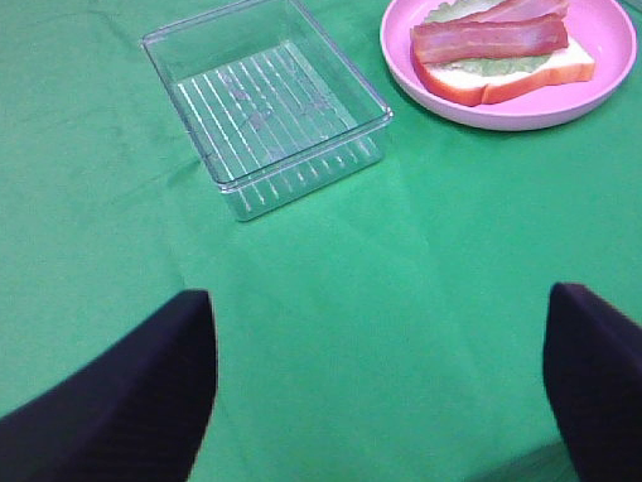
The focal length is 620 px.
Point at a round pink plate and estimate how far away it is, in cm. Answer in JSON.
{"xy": [597, 20], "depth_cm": 55.1}
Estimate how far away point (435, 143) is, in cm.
48.5
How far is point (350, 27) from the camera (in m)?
0.59
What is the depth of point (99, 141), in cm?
50.1
